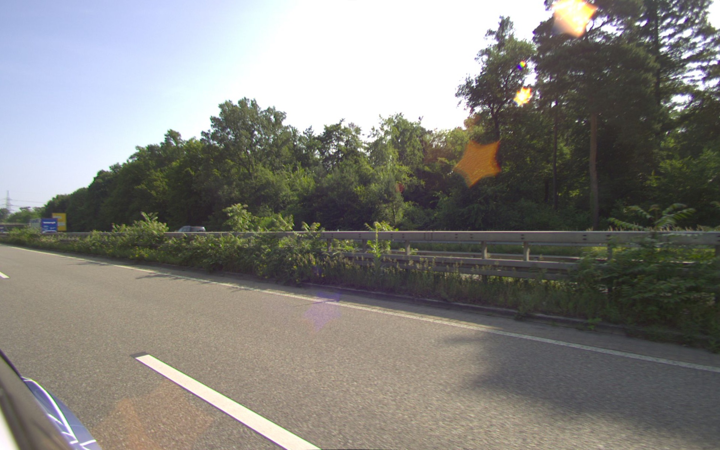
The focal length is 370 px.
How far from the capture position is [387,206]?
38709 millimetres

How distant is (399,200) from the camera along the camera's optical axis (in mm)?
36863

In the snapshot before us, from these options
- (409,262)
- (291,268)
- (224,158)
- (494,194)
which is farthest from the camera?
(224,158)

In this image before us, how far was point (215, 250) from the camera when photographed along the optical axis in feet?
43.4

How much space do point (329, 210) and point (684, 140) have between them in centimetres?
3531

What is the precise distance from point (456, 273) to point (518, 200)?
27.3 meters

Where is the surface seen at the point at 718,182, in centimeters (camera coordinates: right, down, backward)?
(2383, -259, -2451)

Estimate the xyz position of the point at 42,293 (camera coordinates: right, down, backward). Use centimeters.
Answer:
(-758, 165, -910)

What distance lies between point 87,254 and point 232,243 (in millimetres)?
14787

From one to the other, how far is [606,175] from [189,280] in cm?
3727

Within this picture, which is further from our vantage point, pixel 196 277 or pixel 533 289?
pixel 196 277

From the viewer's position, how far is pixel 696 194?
25.2m

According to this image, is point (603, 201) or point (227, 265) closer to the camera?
point (227, 265)

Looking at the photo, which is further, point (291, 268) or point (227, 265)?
point (227, 265)

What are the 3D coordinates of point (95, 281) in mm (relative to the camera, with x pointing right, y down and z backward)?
(-7821, 1687, -11293)

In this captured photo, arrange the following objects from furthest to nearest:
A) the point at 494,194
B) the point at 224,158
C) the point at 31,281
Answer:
the point at 224,158 > the point at 494,194 > the point at 31,281

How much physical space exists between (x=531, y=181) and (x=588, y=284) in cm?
3062

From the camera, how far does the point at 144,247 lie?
1781 cm

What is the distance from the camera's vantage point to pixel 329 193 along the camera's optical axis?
42715mm

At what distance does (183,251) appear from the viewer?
15.1 metres

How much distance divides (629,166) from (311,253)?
3398 centimetres

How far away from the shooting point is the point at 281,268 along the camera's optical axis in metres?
10.5

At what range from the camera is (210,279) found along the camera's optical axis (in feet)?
37.2
